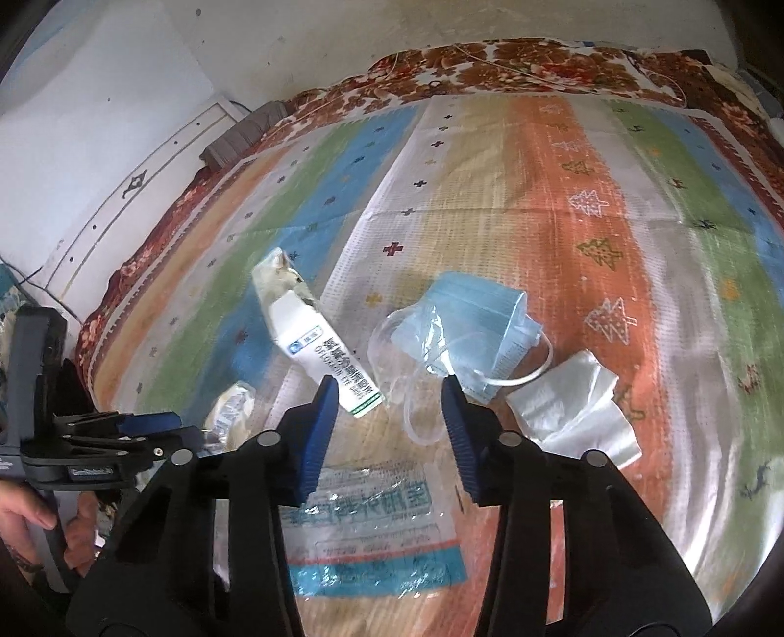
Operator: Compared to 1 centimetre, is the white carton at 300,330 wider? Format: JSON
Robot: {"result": true}
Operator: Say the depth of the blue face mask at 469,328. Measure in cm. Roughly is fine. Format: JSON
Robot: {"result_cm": 19}
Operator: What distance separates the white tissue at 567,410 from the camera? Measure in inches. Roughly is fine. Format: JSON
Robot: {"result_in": 6}
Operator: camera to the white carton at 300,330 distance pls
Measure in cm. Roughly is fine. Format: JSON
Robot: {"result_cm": 13}
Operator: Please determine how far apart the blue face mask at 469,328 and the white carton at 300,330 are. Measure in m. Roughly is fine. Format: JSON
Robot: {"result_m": 0.11}
